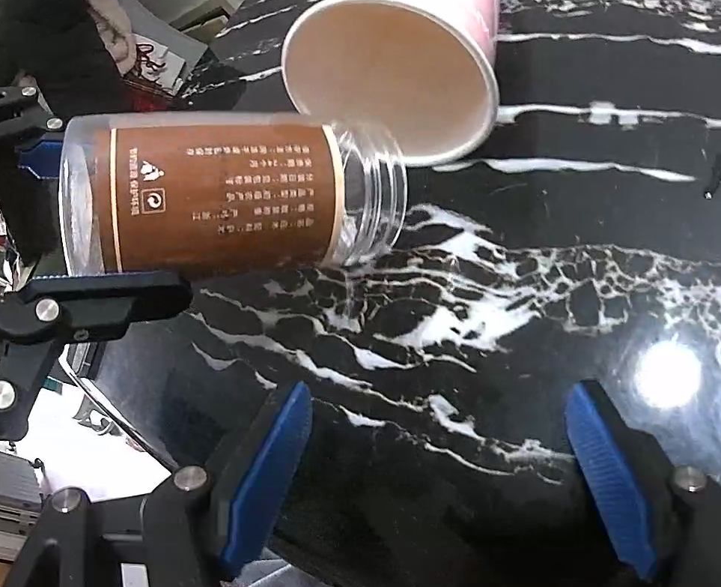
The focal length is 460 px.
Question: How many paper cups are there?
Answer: There is one paper cup.

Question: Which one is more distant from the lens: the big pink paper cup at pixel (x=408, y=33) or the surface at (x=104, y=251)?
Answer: big pink paper cup at pixel (x=408, y=33)

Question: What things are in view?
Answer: clear jar, paper cup, marbled table, black and blue grippers

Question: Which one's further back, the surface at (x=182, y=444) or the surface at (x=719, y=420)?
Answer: surface at (x=182, y=444)

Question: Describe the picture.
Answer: A black gripper holds a clear jar with a brown label on its side near a tipped paper cup, over a black table with white marbling.

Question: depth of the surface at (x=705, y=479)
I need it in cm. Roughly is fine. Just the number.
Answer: 6

